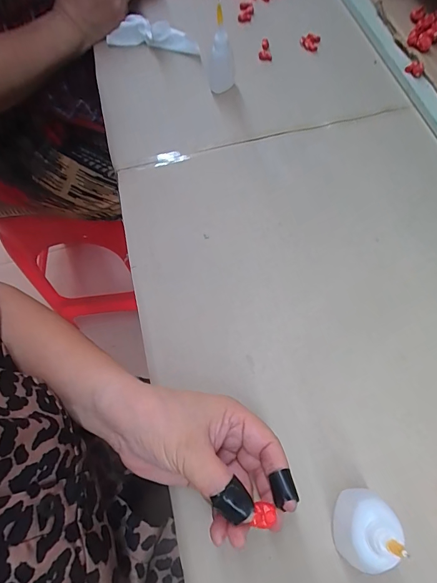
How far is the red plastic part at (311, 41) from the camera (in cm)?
49.1
